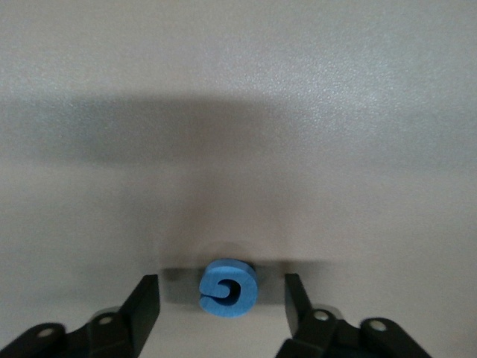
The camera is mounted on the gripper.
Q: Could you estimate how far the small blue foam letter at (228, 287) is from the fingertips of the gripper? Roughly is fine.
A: 21 mm
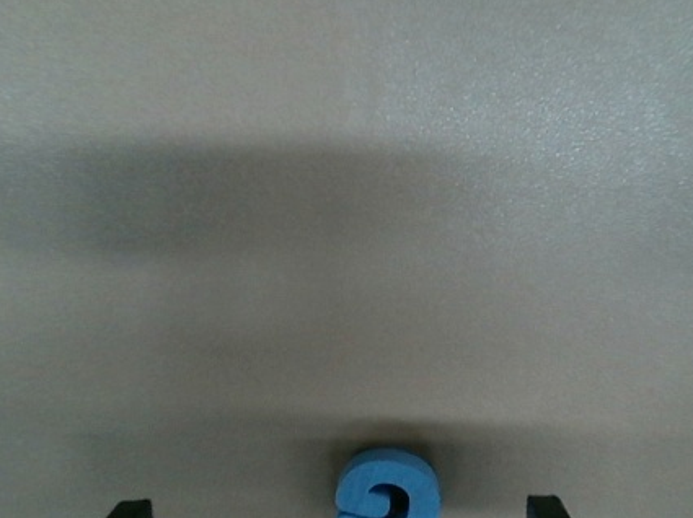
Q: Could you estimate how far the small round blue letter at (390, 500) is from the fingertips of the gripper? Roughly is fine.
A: 21 mm
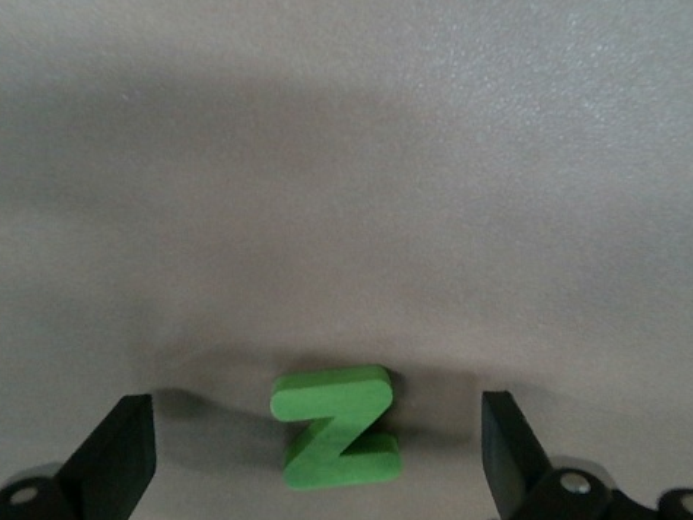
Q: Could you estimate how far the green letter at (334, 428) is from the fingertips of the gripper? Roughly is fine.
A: 20 mm
